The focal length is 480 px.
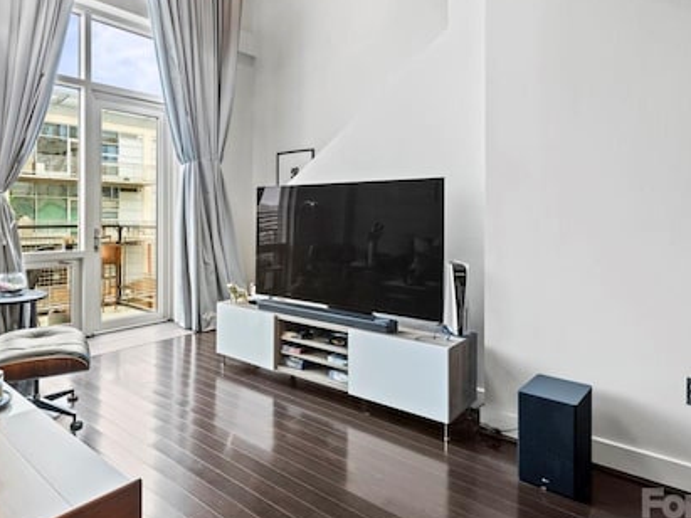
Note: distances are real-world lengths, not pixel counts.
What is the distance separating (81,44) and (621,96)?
13.8 feet

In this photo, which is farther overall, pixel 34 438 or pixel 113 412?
pixel 113 412

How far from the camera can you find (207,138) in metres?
4.66

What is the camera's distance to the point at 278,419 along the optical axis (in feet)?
9.16

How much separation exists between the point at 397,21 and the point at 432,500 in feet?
12.2

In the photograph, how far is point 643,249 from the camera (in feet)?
7.55

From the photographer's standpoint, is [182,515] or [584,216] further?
[584,216]

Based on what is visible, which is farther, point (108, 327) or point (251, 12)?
point (251, 12)

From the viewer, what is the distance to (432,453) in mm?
2521

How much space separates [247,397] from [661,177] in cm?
249

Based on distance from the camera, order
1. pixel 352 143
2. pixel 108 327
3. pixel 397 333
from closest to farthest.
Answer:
1. pixel 397 333
2. pixel 352 143
3. pixel 108 327

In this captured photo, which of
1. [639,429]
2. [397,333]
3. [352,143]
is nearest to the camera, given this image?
[639,429]

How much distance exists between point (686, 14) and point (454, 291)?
5.32ft

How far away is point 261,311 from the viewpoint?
3.42m

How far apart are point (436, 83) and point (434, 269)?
120cm

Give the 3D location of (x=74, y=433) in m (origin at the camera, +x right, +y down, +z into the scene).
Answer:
(-1.42, 0.91, 2.37)

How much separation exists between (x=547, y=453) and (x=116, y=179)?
4.10 m

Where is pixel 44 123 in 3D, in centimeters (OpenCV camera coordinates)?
(-263, -118, 375)

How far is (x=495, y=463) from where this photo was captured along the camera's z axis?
247cm

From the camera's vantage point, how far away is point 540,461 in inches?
87.8

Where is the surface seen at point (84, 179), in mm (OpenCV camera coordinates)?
(-2422, -739, 4068)

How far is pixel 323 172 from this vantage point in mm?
3642

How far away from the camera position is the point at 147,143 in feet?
15.3
